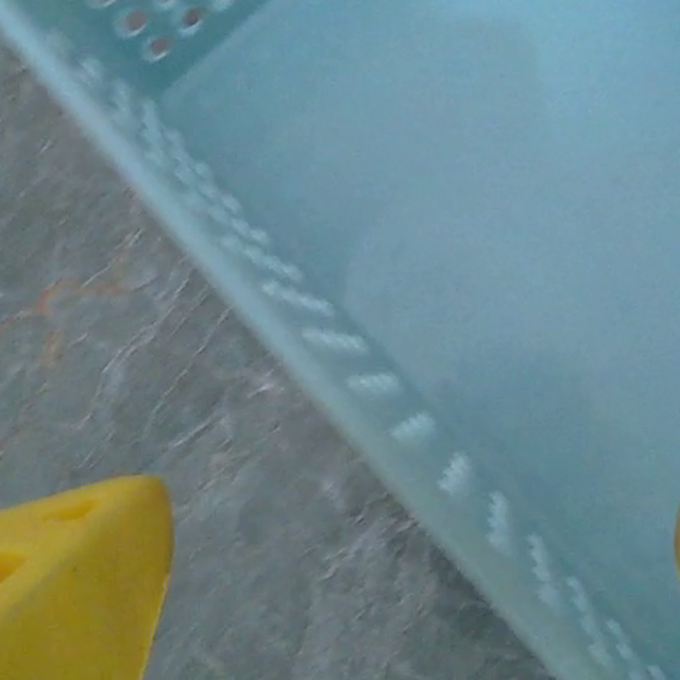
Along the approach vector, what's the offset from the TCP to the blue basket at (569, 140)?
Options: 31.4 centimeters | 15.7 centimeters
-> 15.7 centimeters
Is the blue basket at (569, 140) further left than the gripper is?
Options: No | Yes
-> No
